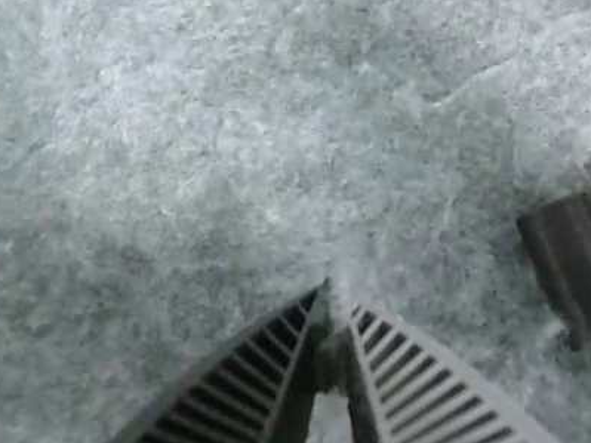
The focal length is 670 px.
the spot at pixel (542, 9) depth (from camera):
7 inches
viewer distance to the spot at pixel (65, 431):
6 inches
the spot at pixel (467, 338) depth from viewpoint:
6 inches
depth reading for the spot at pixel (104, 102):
7 inches
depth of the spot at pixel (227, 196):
7 inches
